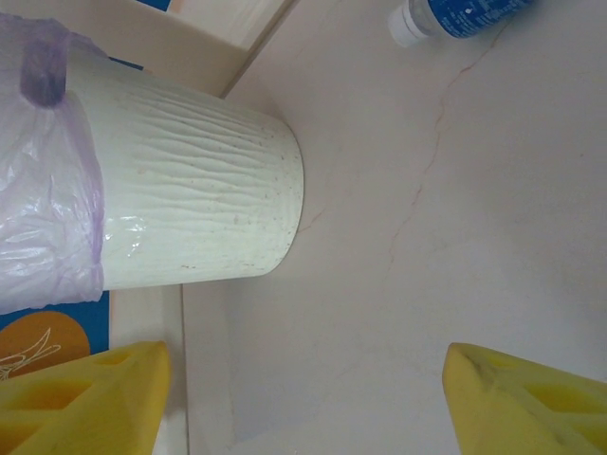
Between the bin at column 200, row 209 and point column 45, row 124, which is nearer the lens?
Point column 45, row 124
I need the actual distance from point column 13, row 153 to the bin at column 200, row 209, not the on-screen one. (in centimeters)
15.0 centimeters
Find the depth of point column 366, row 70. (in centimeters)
36.7 centimeters
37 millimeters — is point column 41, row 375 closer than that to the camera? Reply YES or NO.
NO
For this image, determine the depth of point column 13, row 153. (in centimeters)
26.1 centimeters
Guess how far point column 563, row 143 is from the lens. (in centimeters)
22.4 centimeters
